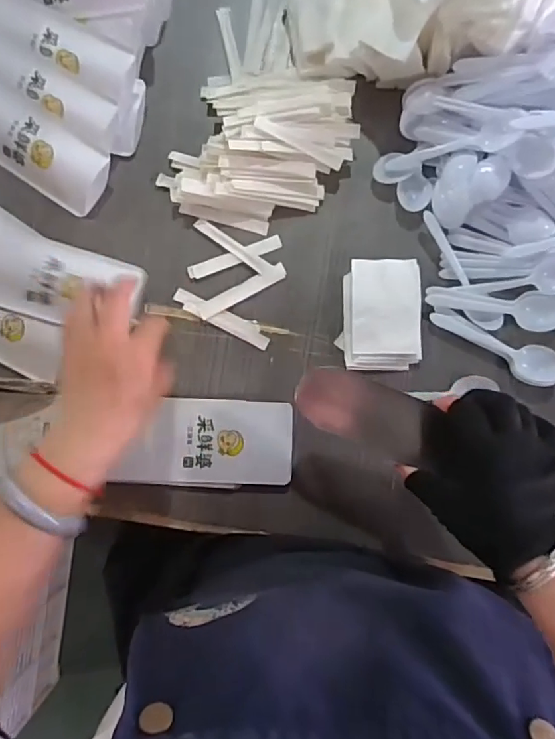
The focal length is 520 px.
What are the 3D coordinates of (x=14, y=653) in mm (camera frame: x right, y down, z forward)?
(-184, 199, 365)

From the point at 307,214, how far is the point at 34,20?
1.031 feet

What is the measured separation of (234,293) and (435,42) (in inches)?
11.64

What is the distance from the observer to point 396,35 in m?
0.469

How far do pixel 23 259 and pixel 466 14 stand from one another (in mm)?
457

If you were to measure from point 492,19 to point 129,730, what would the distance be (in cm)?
55.6

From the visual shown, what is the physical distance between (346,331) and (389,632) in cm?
28.9

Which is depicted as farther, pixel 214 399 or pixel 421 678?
pixel 214 399

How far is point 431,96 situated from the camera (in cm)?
48.4

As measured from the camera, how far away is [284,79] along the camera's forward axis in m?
0.526

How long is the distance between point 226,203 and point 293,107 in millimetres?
111

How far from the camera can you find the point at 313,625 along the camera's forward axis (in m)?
0.286

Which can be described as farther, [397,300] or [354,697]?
[397,300]

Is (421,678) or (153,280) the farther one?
(153,280)

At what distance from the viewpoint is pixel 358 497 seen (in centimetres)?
50.9

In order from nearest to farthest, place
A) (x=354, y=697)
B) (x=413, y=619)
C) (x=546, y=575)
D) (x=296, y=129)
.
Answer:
1. (x=354, y=697)
2. (x=413, y=619)
3. (x=546, y=575)
4. (x=296, y=129)

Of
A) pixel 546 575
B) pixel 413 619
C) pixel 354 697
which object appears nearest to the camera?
pixel 354 697

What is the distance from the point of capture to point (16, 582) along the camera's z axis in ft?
1.211

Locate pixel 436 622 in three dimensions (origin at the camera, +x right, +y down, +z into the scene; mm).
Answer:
(89, 142, 290)

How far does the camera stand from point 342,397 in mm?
513

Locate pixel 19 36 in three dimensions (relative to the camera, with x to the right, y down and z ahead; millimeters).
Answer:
(-246, -317, 495)

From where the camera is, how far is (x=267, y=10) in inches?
21.18

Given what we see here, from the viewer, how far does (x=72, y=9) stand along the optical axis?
49.1 centimetres
